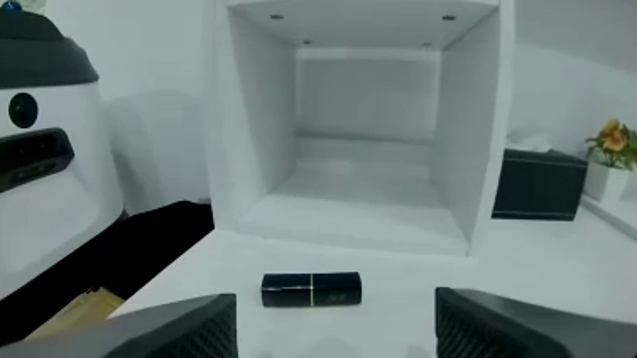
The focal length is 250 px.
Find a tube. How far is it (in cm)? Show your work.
Position in the image: (313, 289)
Opposite edges: (260, 291), (360, 289)
Apparent span = sqrt((360 - 260)**2 + (291 - 289)**2) = 100 px
True span ~ 7.1 cm
Distance from the camera = focal length * true span / apparent span = 250 * 7.1 / 100 = 17.8 cm
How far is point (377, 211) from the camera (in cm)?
31.5
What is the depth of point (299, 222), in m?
0.283
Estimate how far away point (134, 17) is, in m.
0.464
